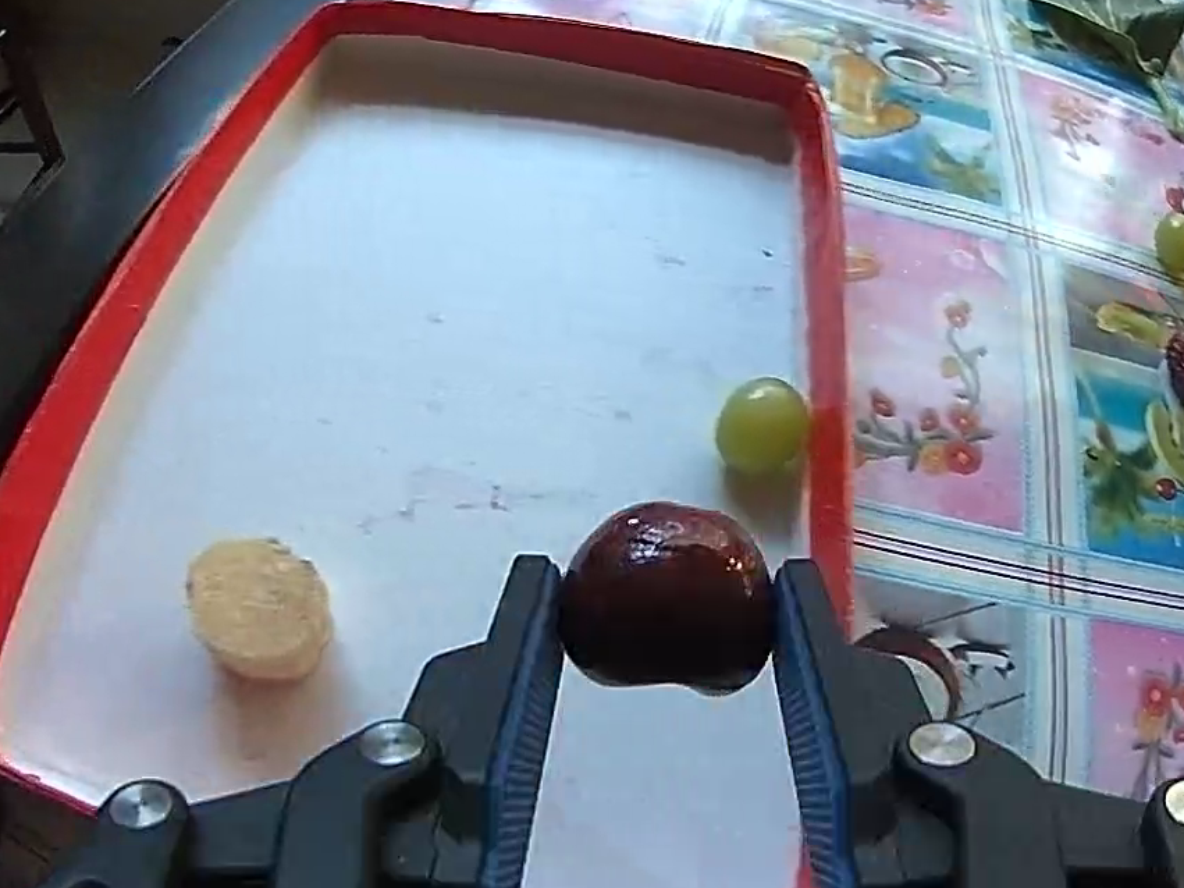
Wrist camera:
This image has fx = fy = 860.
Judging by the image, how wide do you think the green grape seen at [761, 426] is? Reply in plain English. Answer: That'd be about 2.5 cm.
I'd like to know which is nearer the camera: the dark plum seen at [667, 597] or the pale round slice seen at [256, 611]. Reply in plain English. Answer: The dark plum, I think.
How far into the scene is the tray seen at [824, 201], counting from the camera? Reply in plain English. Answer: Estimated at 26.7 cm.
